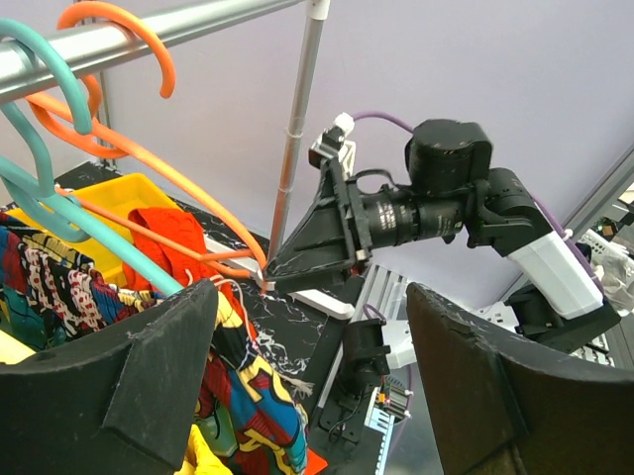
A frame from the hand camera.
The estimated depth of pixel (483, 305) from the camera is ninety centimetres.
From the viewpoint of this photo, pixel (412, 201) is thirty-nine centimetres away.
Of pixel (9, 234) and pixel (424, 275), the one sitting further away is pixel (424, 275).
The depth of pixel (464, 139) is thirty-four centimetres.
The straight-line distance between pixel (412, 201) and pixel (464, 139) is eight centimetres.
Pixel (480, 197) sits thirty-seven centimetres from the camera.
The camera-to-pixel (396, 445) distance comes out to sixty-two centimetres.
